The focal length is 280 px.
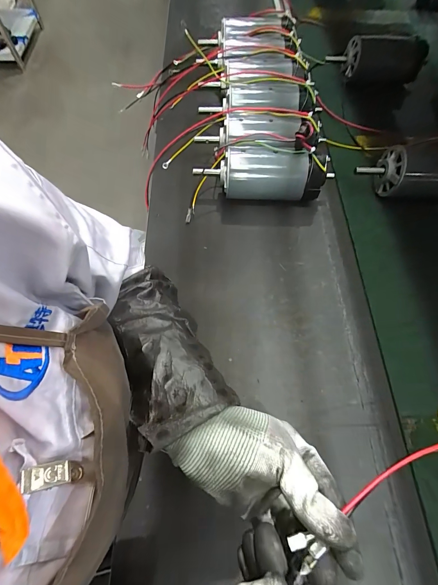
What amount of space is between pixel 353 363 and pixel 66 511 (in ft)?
1.15

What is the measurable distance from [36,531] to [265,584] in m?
0.14

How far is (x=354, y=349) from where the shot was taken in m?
0.39

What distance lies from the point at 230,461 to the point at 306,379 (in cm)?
20.6

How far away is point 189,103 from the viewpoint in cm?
57.4

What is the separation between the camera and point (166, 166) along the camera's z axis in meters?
0.53

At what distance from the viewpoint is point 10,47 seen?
70.33 inches

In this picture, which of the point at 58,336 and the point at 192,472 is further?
the point at 192,472

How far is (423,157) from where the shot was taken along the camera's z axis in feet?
1.61

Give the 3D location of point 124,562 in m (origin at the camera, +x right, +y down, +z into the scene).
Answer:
(-0.099, 0.282, 0.282)

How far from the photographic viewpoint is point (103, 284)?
0.767 ft

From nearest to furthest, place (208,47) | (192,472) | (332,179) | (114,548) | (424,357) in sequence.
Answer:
1. (192,472)
2. (114,548)
3. (424,357)
4. (332,179)
5. (208,47)

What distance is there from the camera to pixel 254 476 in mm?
193

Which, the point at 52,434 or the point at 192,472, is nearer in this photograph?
the point at 52,434

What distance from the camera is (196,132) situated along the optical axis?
0.52 m

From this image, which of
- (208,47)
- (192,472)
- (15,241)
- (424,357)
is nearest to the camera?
(15,241)

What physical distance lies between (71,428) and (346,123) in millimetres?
697

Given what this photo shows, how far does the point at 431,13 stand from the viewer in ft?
2.77

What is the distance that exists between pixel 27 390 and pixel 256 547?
0.636 feet

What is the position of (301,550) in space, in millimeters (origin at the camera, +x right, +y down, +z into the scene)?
(56, 174, 184)

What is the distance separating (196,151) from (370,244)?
0.35 meters

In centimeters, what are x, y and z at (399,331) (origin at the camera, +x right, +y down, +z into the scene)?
(26.1, 5.6, 39.9)

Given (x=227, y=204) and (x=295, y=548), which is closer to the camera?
(x=295, y=548)
